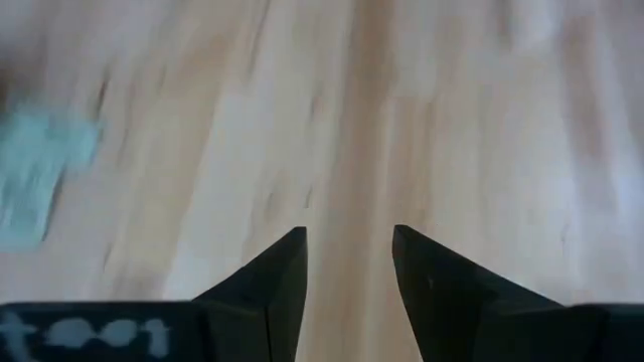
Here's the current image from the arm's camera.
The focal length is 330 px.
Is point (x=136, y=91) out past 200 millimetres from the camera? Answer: yes
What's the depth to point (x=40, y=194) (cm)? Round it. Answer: 20
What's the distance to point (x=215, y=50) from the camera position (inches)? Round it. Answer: 10
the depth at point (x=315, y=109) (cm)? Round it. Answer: 26
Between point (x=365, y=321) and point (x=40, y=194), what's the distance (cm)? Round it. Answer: 22
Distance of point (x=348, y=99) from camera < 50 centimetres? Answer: yes
